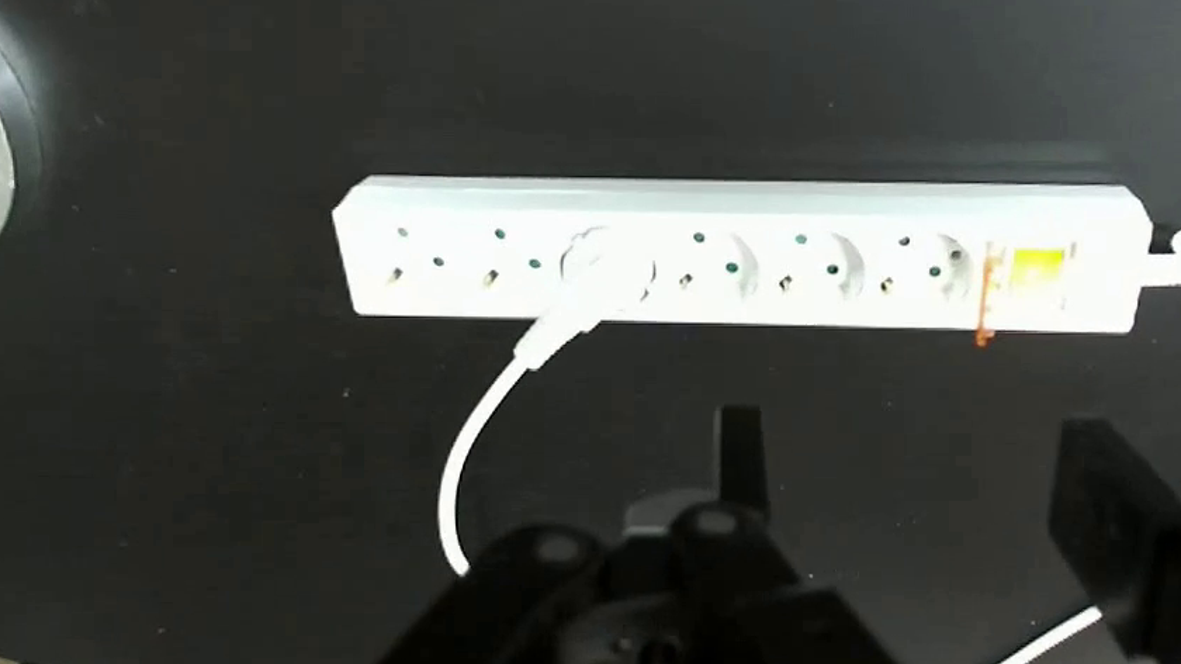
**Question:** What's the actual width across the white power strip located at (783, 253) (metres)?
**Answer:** Around 0.058 m.

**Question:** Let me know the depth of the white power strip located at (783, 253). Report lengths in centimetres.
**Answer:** Around 42.0 cm.

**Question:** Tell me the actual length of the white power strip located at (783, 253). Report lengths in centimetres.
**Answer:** Around 32.2 cm.

